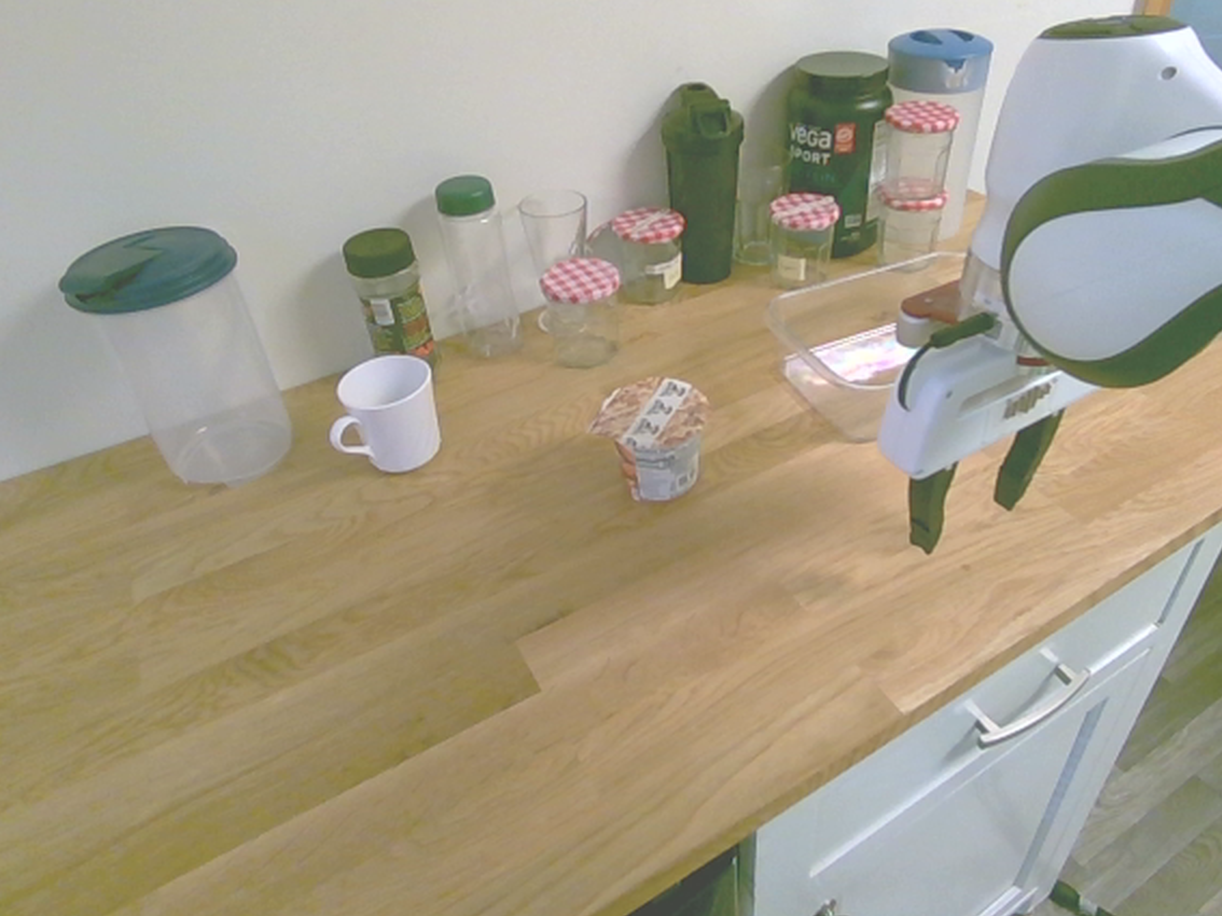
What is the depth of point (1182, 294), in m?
0.33
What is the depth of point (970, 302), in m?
0.51
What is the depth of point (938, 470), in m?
0.55
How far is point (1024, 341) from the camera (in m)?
0.50
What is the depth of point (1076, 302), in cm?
35.8
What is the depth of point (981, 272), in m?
0.50
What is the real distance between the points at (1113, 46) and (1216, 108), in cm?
5.5
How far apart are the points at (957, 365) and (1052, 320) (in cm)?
12.6
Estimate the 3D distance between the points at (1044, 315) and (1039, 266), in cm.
2.2
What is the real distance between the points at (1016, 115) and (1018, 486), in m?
0.29
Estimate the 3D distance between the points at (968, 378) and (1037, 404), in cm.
9.3
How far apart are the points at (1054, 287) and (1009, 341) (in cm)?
14.3
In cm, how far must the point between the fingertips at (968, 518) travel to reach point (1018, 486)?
4.4
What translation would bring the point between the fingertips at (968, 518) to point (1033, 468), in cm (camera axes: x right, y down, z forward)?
4.4, -3.8, -1.0
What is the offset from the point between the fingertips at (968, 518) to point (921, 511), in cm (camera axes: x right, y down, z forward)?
-4.7, -1.0, -3.8
